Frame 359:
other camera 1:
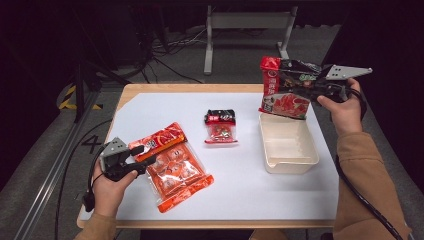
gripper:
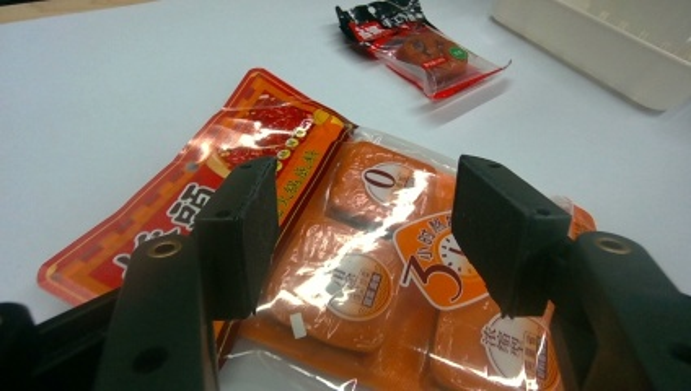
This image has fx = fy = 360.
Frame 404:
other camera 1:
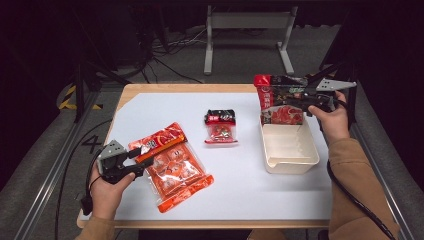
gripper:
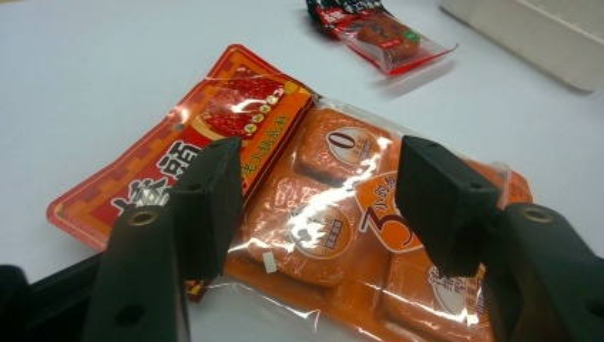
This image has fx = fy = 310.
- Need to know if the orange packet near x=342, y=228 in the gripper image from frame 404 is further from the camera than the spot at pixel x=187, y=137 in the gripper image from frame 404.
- nope
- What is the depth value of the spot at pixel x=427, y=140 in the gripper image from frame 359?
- Looks like 10.6 in.
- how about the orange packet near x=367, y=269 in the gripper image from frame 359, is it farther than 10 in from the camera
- nope
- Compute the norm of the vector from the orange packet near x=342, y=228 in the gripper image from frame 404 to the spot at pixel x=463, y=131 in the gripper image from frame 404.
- About 6.6 in.
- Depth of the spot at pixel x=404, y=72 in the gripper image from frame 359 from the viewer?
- Its depth is about 12.2 in.
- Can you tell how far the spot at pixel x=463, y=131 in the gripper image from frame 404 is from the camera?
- I'd estimate 10.6 in.
